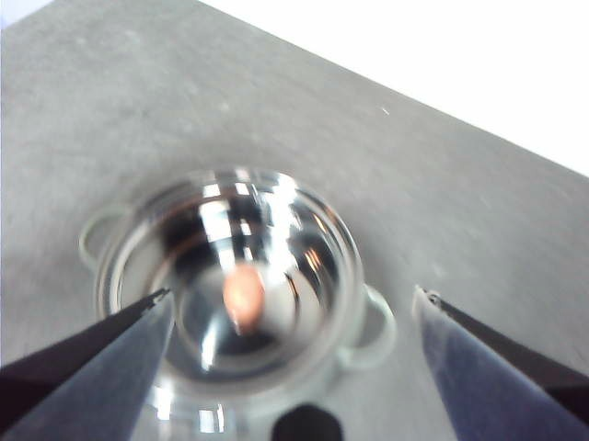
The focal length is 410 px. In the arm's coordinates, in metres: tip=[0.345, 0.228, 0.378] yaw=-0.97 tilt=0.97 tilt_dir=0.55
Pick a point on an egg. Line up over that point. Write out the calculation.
Egg: at (245, 288)
Where the gripper would land: (271, 438)
Error right in the picture ≈ -0.034 m
Error up in the picture ≈ 0.115 m
Picture right, in the arm's axes = (cos(yaw), sin(yaw)) = (cos(-0.97), sin(-0.97)) = (0.565, -0.825)
Picture up, in the arm's axes = (-sin(yaw), cos(yaw)) = (0.825, 0.565)
Move = error right × picture right + error up × picture up = -0.034 × (0.565, -0.825) + 0.115 × (0.825, 0.565) = (0.076, 0.093) m
New position = tip + move = (0.345, 0.228) + (0.076, 0.093) = (0.421, 0.321) m
Distance to move = √(0.076² + 0.093²) = 0.120 m
Lined up before moving (within 0.02 m)? 0.120 ≥ 0.02, so no
